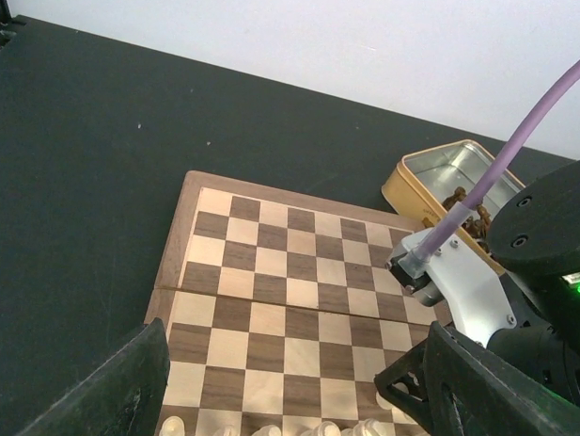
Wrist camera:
For this photo, is the point at column 559, row 225 or the point at column 412, row 266 closer to the camera?
=> The point at column 559, row 225 is the nearer one.
Please determine whether the point at column 394, row 354 is closer to the camera than the point at column 30, row 85. (yes/no)
=> Yes
Which is farther away in this picture, the point at column 71, row 166 or the point at column 36, row 226?
=> The point at column 71, row 166 is further.
Estimate depth: the point at column 211, row 249.
=> Roughly 344 mm from the viewpoint.
Report the point-to-point distance between the point at column 71, row 166 and the point at column 30, row 85.
=> Best guess: 149 mm.
Any idea how far the point at column 394, row 354 is from the point at column 412, row 266?
=> My estimate is 147 mm.
